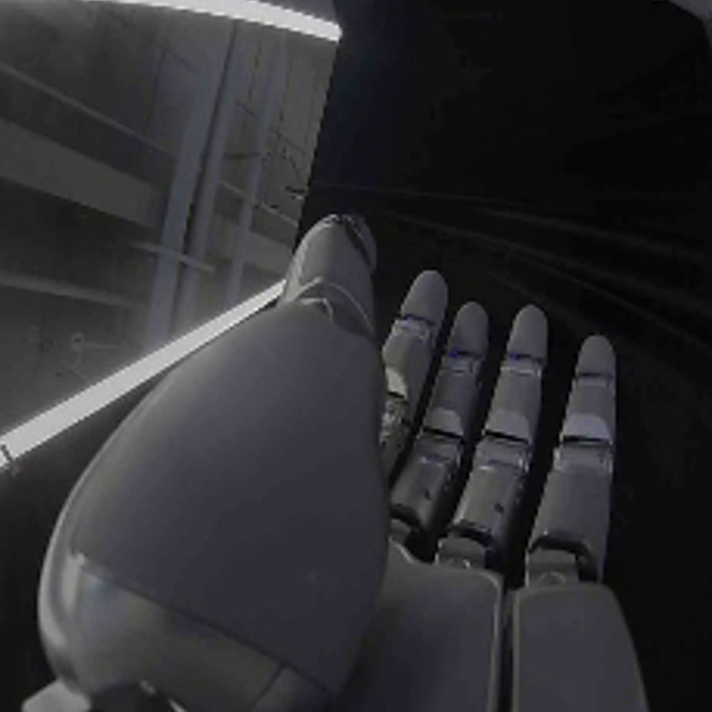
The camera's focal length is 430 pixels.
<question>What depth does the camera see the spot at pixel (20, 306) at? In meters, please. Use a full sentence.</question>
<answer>The spot at pixel (20, 306) lies at roughly 1.82 meters from the camera.</answer>
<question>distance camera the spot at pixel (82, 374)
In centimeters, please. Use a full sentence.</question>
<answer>From the lens, the spot at pixel (82, 374) is about 212 centimeters away.</answer>
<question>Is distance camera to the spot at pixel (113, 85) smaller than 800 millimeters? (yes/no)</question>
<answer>no</answer>
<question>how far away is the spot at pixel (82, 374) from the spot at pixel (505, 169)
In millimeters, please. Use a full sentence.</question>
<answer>The spot at pixel (505, 169) and the spot at pixel (82, 374) sit about 2310 millimeters from each other.</answer>
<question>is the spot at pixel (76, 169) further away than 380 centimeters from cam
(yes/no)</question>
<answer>no</answer>
